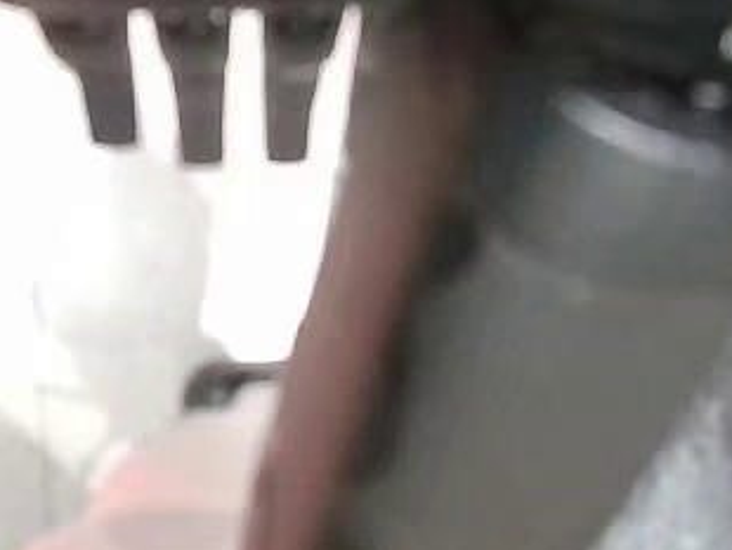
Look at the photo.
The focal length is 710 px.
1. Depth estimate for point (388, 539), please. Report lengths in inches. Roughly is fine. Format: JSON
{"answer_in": 3}
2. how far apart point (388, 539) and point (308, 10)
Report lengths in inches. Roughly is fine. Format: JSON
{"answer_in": 2}
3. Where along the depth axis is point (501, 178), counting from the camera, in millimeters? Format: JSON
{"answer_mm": 49}
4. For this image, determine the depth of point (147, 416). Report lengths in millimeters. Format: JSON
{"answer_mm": 485}
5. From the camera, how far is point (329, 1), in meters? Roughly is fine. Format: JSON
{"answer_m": 0.07}
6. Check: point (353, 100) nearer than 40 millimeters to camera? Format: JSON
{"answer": false}
